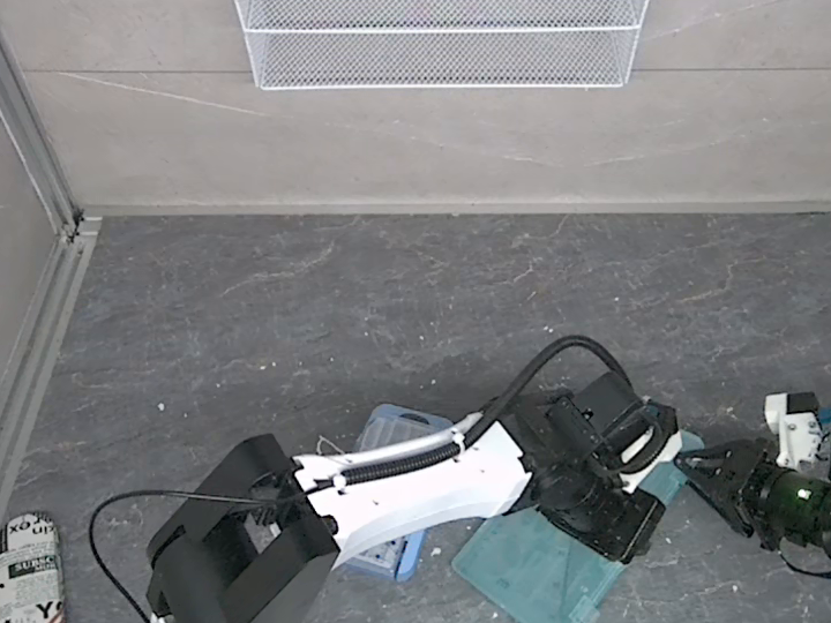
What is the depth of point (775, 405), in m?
0.831
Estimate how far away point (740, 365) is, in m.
1.068
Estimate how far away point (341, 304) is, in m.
1.136
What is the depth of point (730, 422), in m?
1.010
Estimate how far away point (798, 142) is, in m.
1.181
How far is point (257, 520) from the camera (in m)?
0.548
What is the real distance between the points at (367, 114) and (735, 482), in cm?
67.2
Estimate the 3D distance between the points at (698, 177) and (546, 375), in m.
0.671
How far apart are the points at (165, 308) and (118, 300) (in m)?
0.068
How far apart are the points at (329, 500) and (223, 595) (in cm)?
8.2
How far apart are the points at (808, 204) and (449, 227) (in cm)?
54.5
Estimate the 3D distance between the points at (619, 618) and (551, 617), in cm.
10.5
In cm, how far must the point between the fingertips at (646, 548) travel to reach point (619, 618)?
9.6
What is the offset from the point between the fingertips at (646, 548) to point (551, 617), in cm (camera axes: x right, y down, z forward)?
-9.7, 5.9, -2.2
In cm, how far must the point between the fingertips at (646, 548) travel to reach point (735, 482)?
12.5
